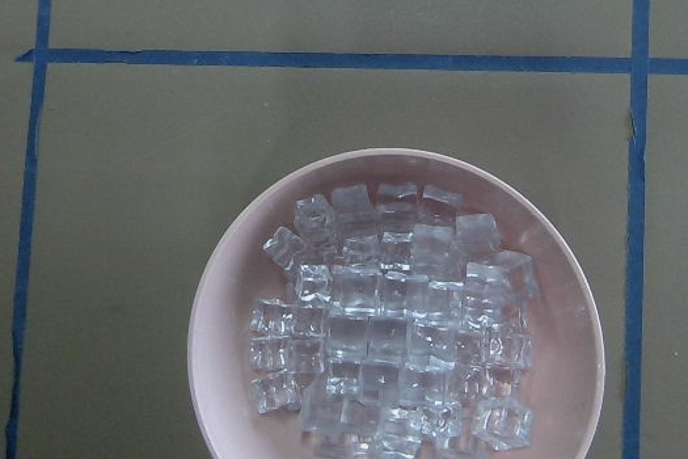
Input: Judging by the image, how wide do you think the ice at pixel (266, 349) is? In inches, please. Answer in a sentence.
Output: The ice at pixel (266, 349) is roughly 0.8in across.
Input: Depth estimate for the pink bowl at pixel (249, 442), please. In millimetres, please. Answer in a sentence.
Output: From the lens, the pink bowl at pixel (249, 442) is about 327mm away.
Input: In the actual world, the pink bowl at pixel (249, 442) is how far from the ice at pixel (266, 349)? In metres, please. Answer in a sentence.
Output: The 3D distance between the pink bowl at pixel (249, 442) and the ice at pixel (266, 349) comes to 0.050m.
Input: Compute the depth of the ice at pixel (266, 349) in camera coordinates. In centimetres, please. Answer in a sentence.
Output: The camera sees the ice at pixel (266, 349) at a depth of 35.3cm.
